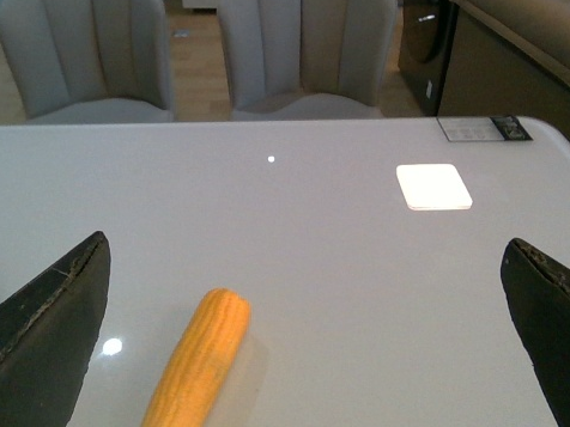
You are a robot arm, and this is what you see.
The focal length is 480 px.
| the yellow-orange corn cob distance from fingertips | 32.5 centimetres |
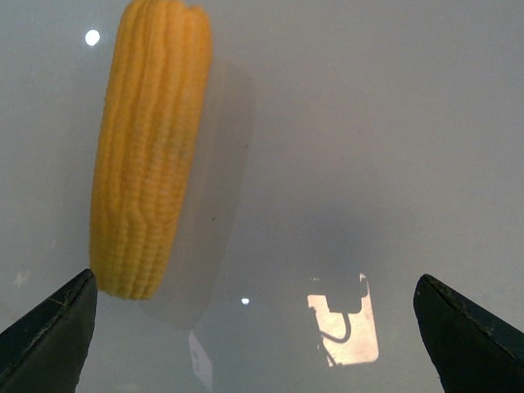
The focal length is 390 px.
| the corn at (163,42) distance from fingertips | 13.1 centimetres |
